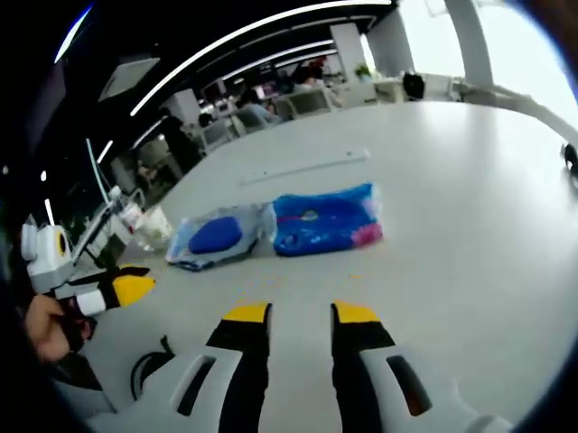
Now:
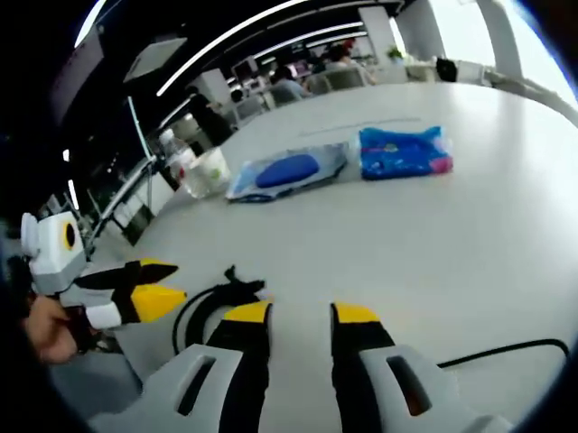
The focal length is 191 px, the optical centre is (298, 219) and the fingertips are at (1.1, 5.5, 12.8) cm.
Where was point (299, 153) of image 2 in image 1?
[227, 214]
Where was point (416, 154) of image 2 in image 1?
[339, 223]
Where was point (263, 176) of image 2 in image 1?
[194, 240]
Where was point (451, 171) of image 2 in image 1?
[379, 241]
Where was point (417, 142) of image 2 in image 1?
[342, 206]
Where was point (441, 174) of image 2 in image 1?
[366, 246]
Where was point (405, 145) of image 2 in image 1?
[327, 211]
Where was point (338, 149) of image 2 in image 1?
[260, 213]
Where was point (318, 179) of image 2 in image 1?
[234, 254]
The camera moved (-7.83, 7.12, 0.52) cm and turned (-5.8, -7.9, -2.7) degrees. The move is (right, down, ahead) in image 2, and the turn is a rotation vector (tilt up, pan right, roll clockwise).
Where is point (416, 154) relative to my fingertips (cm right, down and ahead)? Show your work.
In image 1: (339, 223)
Lens distortion: too large to triangulate
Estimated depth ≈ 20.7 cm
Right of the camera ≈ 15.7 cm
Down from the camera ≈ -8.6 cm
Offset = (right, down, depth) - fingertips = (15.7, -8.6, 20.7) - (1.1, 5.5, 12.8) = (14.6, -14.1, 7.9) cm
Would the fingertips close on that exact spot? no
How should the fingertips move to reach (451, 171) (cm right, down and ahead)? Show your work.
In image 1: (379, 241)
Lens distortion: too large to triangulate
Estimated depth ≈ 18.3 cm
Right of the camera ≈ 19.8 cm
Down from the camera ≈ -6.2 cm
Offset = (right, down, depth) - fingertips = (19.8, -6.2, 18.3) - (1.1, 5.5, 12.8) = (18.7, -11.7, 5.5) cm
Would the fingertips close on that exact spot? no
